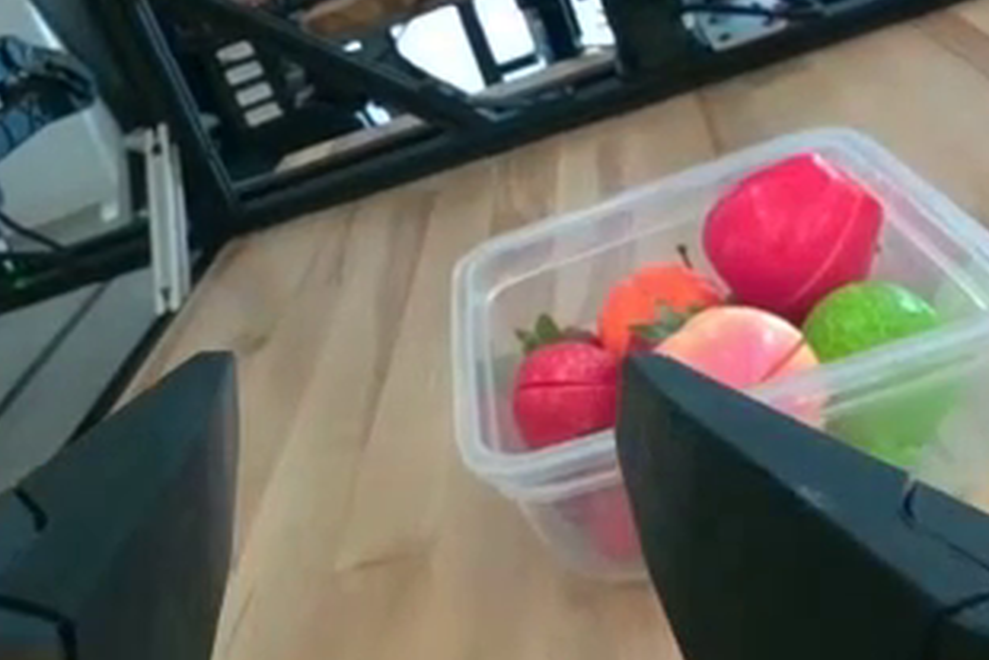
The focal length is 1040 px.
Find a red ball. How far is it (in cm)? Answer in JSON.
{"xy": [789, 234], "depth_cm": 37.0}
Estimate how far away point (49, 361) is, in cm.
79.3
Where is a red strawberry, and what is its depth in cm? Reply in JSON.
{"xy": [569, 377], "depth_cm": 37.4}
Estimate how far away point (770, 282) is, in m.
0.371
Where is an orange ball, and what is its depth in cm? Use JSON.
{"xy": [668, 288], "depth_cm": 39.4}
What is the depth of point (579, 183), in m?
0.646
